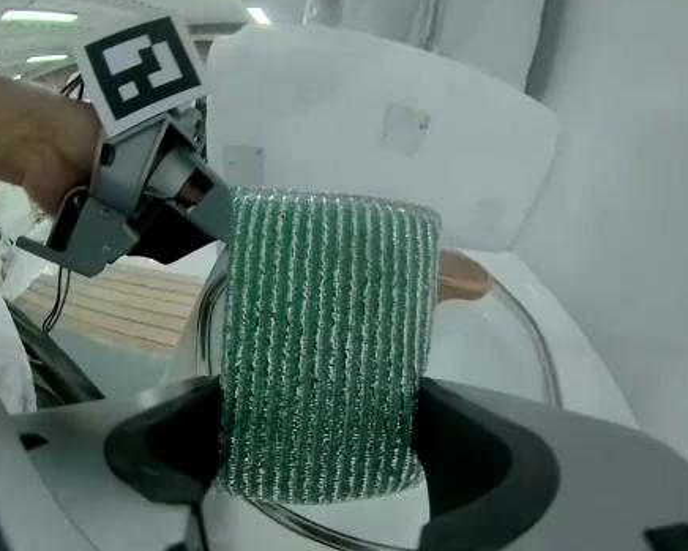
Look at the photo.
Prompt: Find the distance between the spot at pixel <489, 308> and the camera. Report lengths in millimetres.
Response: 240 millimetres or so.

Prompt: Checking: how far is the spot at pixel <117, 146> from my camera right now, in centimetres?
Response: Approximately 7.9 centimetres.

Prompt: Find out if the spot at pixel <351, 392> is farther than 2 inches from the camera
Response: Yes

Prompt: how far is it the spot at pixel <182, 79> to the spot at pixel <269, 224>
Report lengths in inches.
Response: It's about 4.1 inches.

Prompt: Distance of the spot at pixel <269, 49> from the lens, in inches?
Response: Maybe 7.6 inches.

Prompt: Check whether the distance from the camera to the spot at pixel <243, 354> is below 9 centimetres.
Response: Yes

